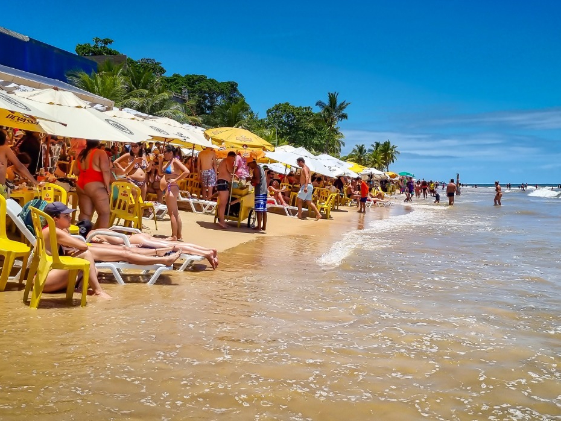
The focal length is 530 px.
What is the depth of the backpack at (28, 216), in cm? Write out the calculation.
Endpoints: (23, 222), (48, 202)
True size ≈ 28.8 cm
Size in the image = √((48 − 23)² + (222 − 202)²) = 32 px
Depth = focal length × true size / size in the image = 530 × 28.8 / 32 = 477.0 cm
